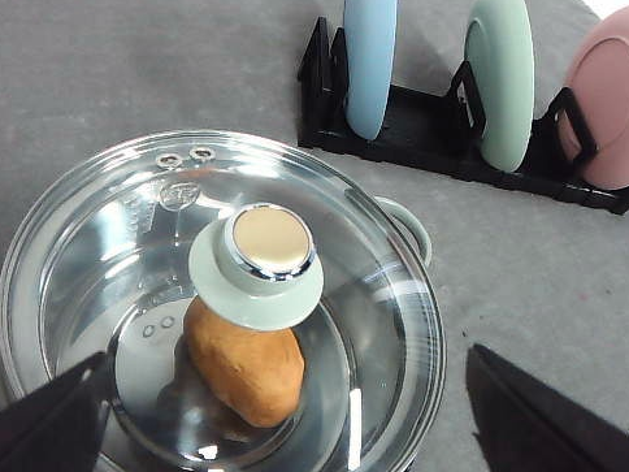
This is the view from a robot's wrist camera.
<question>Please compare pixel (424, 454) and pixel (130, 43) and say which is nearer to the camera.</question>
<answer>That would be pixel (424, 454).</answer>
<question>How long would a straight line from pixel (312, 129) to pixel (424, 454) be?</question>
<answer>approx 32.9 centimeters</answer>
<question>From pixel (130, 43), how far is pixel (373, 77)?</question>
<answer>Estimated: 28.9 centimeters.</answer>
